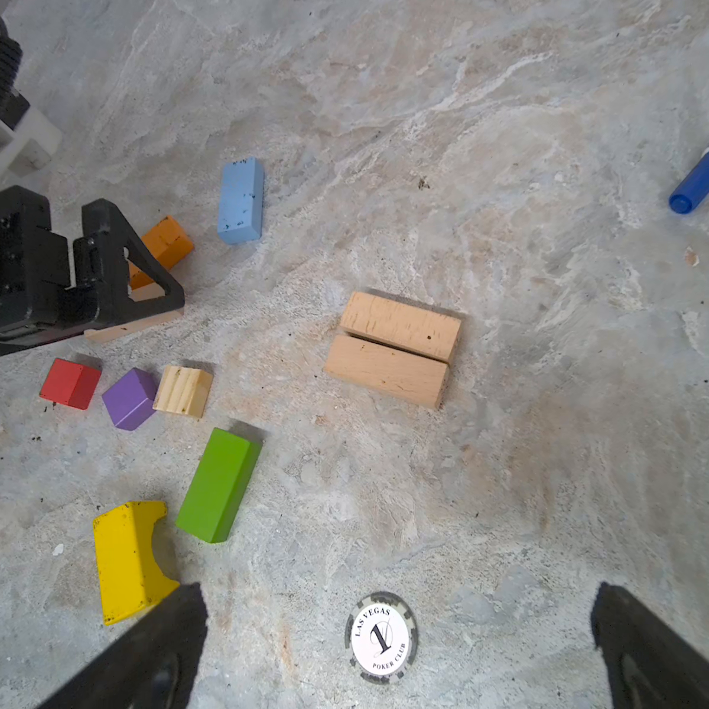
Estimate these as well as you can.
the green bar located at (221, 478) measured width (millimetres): 33
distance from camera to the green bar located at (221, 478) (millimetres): 247
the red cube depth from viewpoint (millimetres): 295
